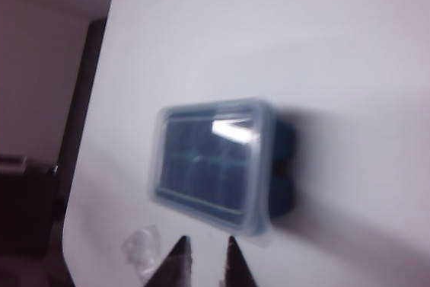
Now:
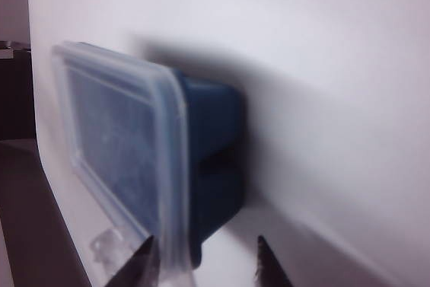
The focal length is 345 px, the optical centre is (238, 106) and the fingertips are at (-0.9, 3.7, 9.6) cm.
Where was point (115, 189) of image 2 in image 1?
[197, 194]
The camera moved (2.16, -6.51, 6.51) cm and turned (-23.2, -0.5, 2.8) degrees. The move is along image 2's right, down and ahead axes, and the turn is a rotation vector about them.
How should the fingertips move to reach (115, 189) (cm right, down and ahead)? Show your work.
Match in image 1: (197, 194)
Lens distortion: small
With the camera's turn undone = (197, 194) rotated by (23.2, 0.5, -2.8) degrees = (202, 54)
Disparity in y = 54 - 189 = -135 px
Pixels from centre = 54 - 106 = -52 px
Depth = (focal length * move down - pixels from centre * move ahead) / disparity = (345 * (-6.51) - (-52) * 6.51) / (-135) = (-2245.95 - (-338.52)) / (-135) = -1907.43 / (-135) = 14.1 cm
Right of the camera = (x - centre x) * depth / focal length = (115 - 238) * 14.1 / 345 = -5.0 cm
Down from the camera = (y - centre y) * depth / focal length = (189 - 106) * 14.1 / 345 = 3.4 cm
From the fingertips = (right, down, depth) - fingertips = (-5.0, 3.4, 14.1) - (-0.9, 3.7, 9.6) = (-4.1, -0.3, 4.5) cm
Would the fingertips close on that exact spot? no
